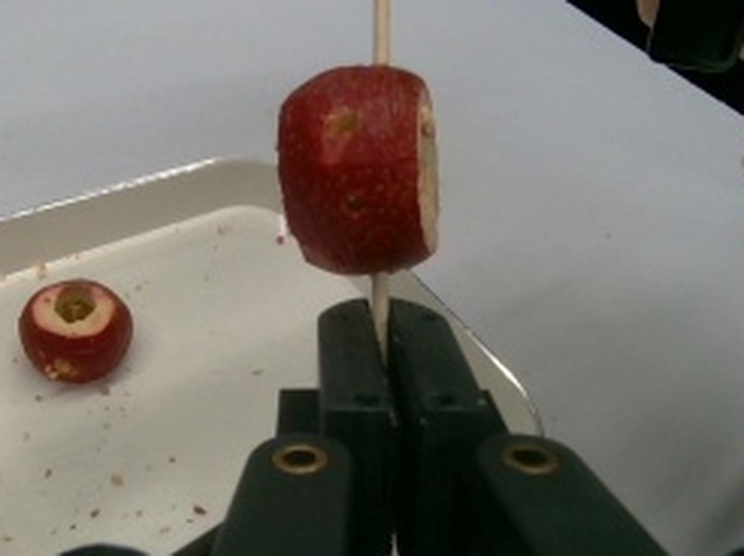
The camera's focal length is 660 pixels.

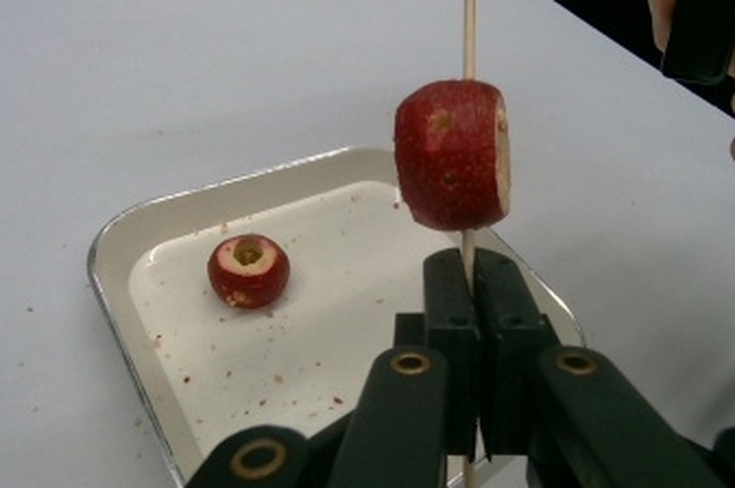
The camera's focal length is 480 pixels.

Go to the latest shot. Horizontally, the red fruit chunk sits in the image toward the left.
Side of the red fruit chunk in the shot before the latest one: left.
